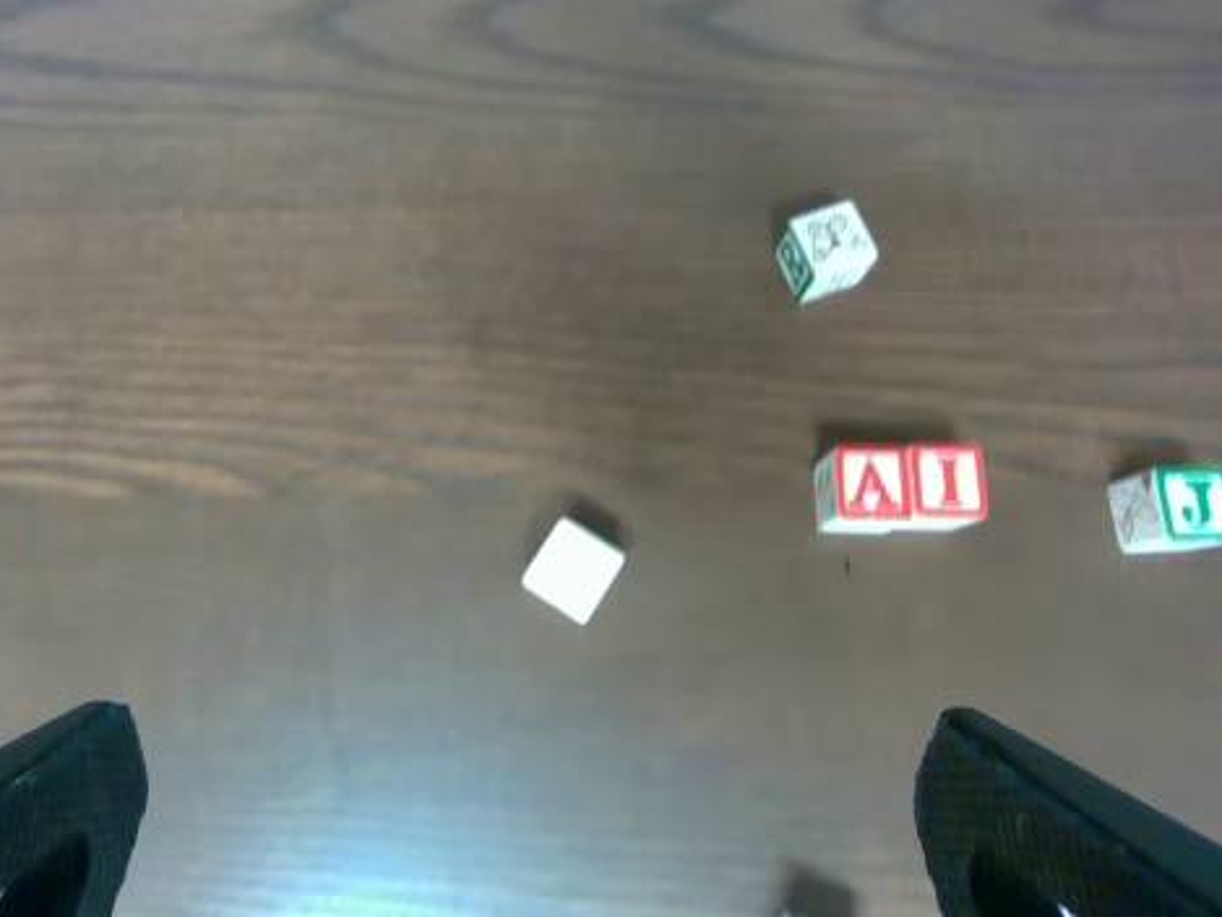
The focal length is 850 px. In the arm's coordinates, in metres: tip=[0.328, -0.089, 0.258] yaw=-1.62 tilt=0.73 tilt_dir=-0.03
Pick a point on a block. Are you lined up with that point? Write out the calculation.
Block: at (571, 574)
Where the gripper would land if lowered straight down: (527, 705)
Gap right in the image ≈ 0.017 m
Gap up in the image ≈ 0.051 m
Image right, in the arm's axes = (cos(yaw), sin(yaw)) = (cos(-1.62), sin(-1.62)) = (-0.049, -0.999)
Image up, in the arm's axes = (-sin(yaw), cos(yaw)) = (0.999, -0.049)
Move = gap right × image right + gap up × image up = 0.017 × (-0.049, -0.999) + 0.051 × (0.999, -0.049) = (0.050, -0.019) m
Goal = tip + move = (0.328, -0.089) + (0.050, -0.019) = (0.378, -0.108) m
Distance to move = √(0.050² + (-0.019)²) = 0.053 m
Lined up (within 0.02 m)? 0.053 ≥ 0.02, so no
